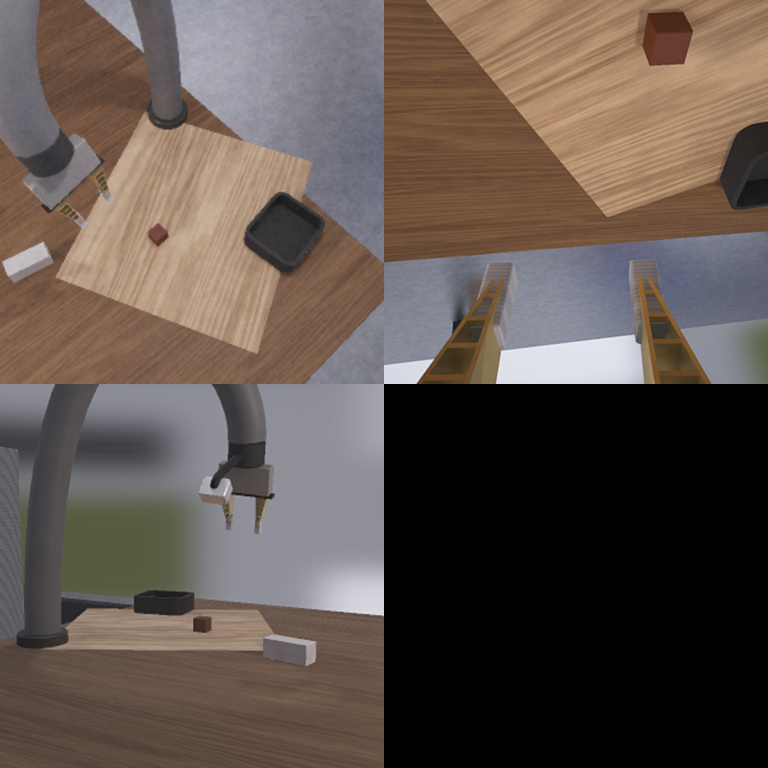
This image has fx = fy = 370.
Need to know the nearer one: the spot at pixel x=598, y=106 or the block at x=667, y=38. block at x=667, y=38
Distance of the spot at pixel x=697, y=231 from the lens in millimetres? A rough figure will do. Digits only. 577
How far is the spot at pixel x=409, y=273 from where the picture was taken in millimetres? A rough figure will do. Digits only. 2436
